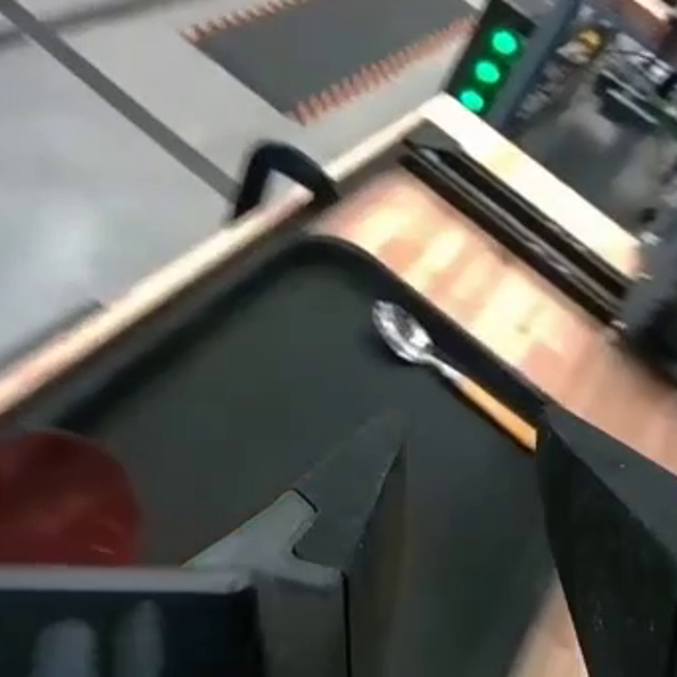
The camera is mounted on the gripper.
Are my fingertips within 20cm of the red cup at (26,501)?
Nope
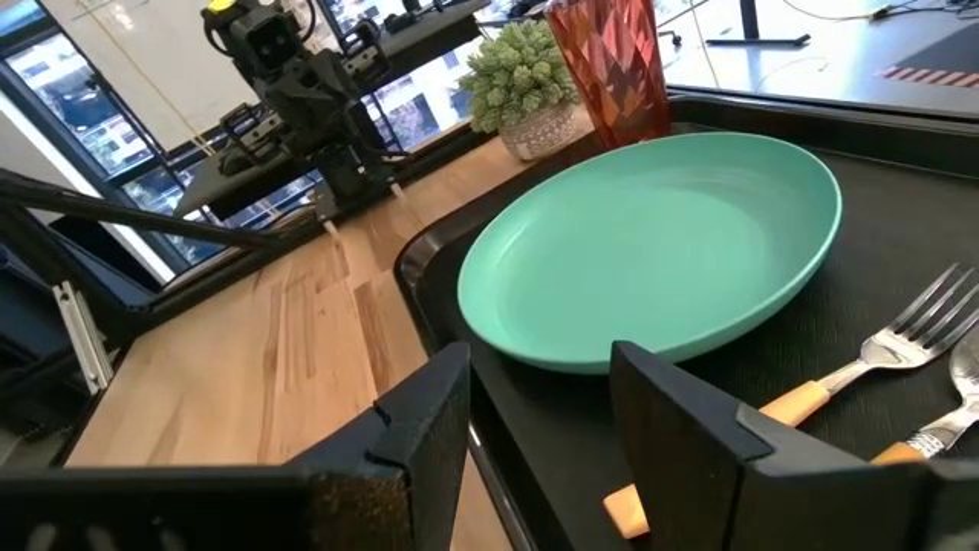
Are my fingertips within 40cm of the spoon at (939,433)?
Yep
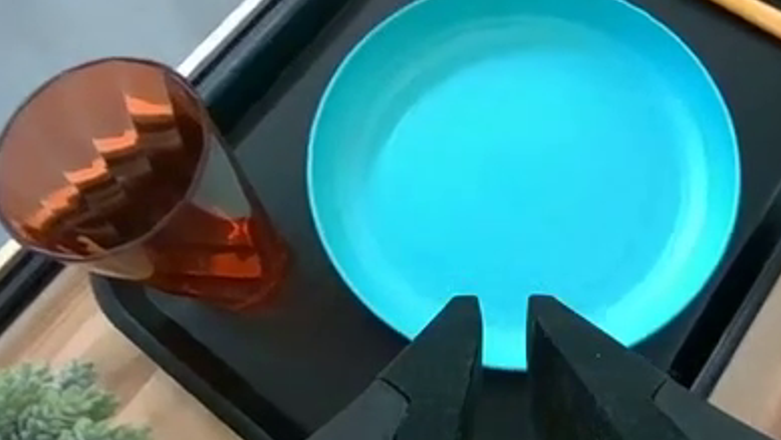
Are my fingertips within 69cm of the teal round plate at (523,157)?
Yep
